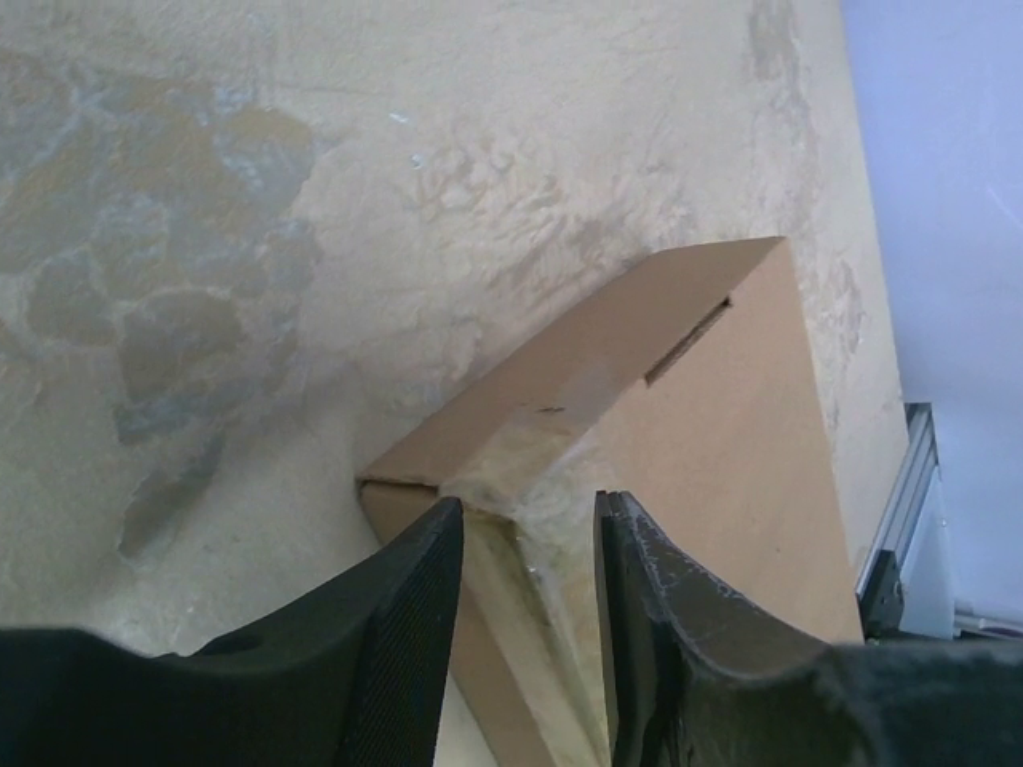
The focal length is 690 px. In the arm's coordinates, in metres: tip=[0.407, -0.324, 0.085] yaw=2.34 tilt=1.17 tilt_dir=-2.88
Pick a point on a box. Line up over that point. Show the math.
Box: pixel (651, 400)
Going straight down, the gripper lands at: (507, 500)
Offset right in the image ≈ 0.053 m
Offset up in the image ≈ 0.026 m
Image right, in the arm's axes = (cos(yaw), sin(yaw)) = (cos(2.34), sin(2.34)) = (-0.696, 0.718)
Image up, in the arm's axes = (-sin(yaw), cos(yaw)) = (-0.718, -0.696)
Move = offset right × image right + offset up × image up = 0.053 × (-0.696, 0.718) + 0.026 × (-0.718, -0.696) = (-0.056, 0.020) m
New position = tip + move = (0.407, -0.324) + (-0.056, 0.020) = (0.351, -0.304) m
Distance to move = √((-0.056)² + 0.020²) = 0.059 m
Lined up to begin with (within 0.02 m)? 0.059 ≥ 0.02, so no
